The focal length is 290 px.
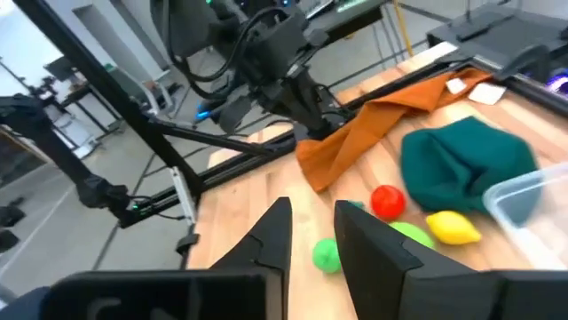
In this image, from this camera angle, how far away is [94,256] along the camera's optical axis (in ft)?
8.169

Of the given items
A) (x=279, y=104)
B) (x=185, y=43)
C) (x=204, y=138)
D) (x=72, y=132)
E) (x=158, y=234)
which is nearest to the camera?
(x=185, y=43)

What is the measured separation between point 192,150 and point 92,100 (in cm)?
328.0

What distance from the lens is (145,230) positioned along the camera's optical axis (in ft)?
7.972

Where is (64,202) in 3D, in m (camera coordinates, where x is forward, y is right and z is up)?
(3.924, -2.984, -0.544)

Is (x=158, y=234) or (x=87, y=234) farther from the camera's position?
(x=87, y=234)

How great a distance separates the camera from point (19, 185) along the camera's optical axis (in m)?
5.249

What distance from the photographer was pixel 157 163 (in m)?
3.451

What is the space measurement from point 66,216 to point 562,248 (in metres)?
4.352

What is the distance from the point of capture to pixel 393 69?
808mm

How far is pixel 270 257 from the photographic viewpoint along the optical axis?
6.4 centimetres

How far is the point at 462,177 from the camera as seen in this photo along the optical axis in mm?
396

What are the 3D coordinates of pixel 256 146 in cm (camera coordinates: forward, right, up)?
(73.6, -6.4, 4.2)

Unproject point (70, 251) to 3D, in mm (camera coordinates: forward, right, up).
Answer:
(2772, -2048, -860)

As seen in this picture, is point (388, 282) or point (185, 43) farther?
point (185, 43)

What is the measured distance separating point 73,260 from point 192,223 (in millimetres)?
2663

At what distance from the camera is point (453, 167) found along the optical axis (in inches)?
16.26

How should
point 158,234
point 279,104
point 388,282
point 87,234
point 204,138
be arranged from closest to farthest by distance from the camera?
1. point 388,282
2. point 279,104
3. point 204,138
4. point 158,234
5. point 87,234

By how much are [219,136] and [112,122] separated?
5414 mm

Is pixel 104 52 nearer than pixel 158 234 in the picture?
No

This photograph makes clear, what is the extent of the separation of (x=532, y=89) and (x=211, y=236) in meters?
0.686

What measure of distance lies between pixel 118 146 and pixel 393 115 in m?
5.049

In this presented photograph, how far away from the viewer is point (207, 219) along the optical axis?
0.696 meters
